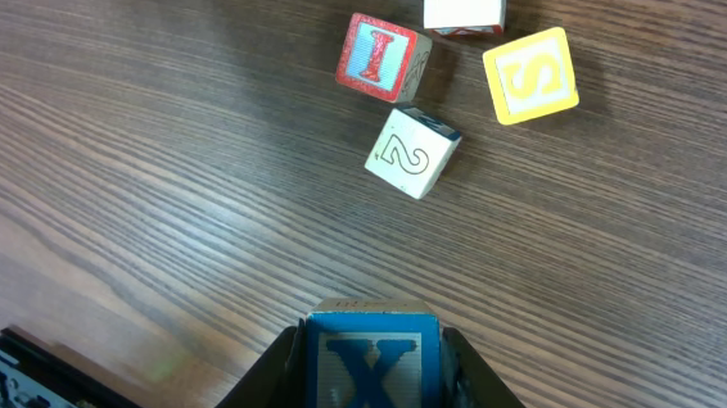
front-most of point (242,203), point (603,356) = point (603,356)
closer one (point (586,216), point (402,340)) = point (402,340)
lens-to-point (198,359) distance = 30.9 cm
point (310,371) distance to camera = 8.6 cm
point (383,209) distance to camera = 22.2 cm
